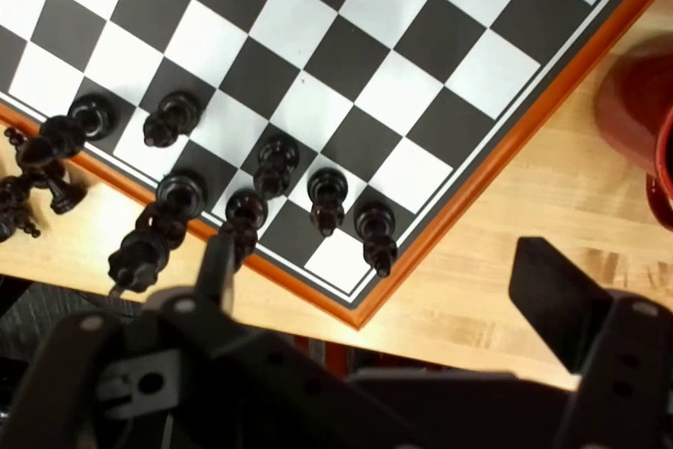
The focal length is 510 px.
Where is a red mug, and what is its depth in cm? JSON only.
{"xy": [655, 77], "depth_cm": 28.3}
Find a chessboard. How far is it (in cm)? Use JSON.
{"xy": [399, 56], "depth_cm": 31.2}
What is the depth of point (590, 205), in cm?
35.9
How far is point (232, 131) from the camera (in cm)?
34.1
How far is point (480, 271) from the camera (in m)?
0.39
